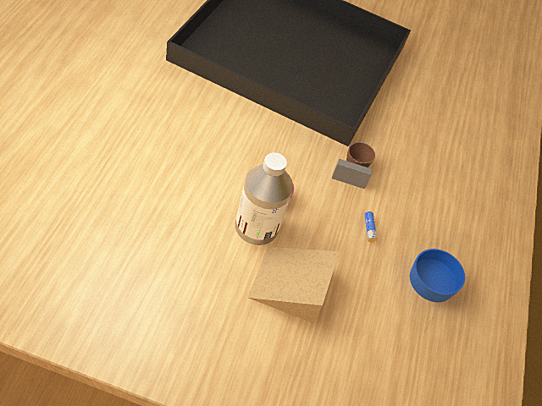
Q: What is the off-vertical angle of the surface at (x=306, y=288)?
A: 61°
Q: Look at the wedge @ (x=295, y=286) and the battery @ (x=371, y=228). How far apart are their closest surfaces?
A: 8.5 centimetres
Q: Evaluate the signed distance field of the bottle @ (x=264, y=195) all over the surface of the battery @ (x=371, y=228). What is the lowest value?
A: 13.9 centimetres
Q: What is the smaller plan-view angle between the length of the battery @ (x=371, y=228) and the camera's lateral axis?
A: 88°
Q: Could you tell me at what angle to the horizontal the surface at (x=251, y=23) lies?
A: 0°
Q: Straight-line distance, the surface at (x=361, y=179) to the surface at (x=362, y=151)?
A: 6.1 centimetres
